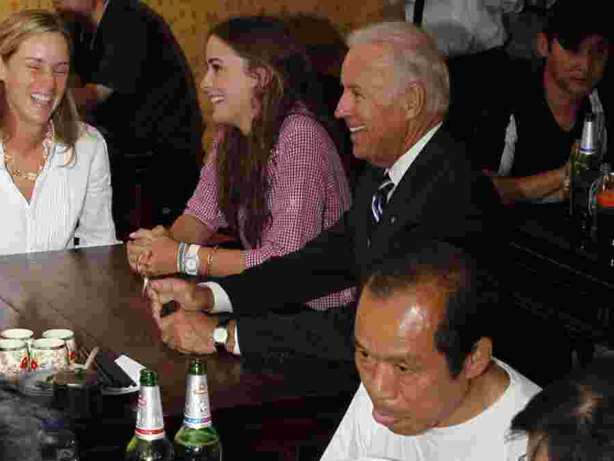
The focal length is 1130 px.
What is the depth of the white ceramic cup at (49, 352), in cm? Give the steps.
Edge pixels: (30, 355), (68, 355)
Real size ~ 8.2 cm
Size in the image = 68 - 30 = 38 px
Depth = focal length * real size / size in the image = 1130 * 8.2 / 38 = 243.8 cm
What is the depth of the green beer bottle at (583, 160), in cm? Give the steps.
Edge pixels: (588, 112), (581, 221)
Real size ~ 34.9 cm
Size in the image = sqrt((588 - 581)**2 + (221 - 112)**2) = 109 px
Depth = focal length * real size / size in the image = 1130 * 34.9 / 109 = 361.8 cm
